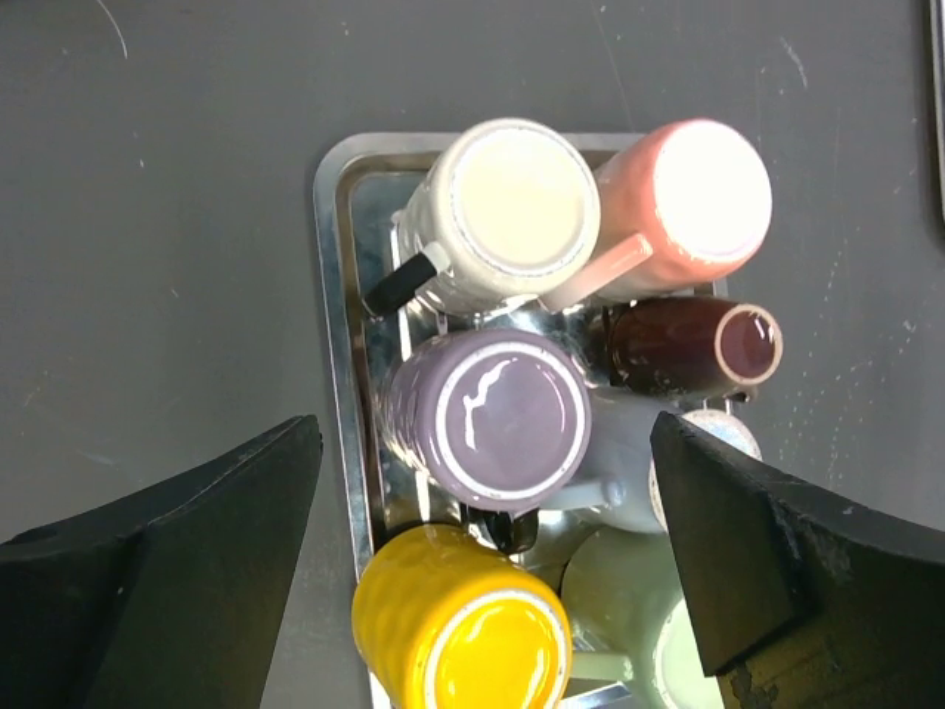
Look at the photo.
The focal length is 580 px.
Prompt: Moving forward 110 mm along where it's aimed, does the hand stay short of the tray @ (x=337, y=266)?
A: No
B: Yes
Response: B

Prompt: fingertips to the purple mug, forward component along the approach axis only?
A: 128 mm
B: 63 mm
C: 90 mm
D: 184 mm
Response: B

Prompt: Does the hand's line of travel pass the tray at a distance of 50 mm or less?
A: Yes
B: No
Response: B

Prompt: In which direction and by how much should the end effector translate sideways to align with the purple mug?
Response: 5 mm right

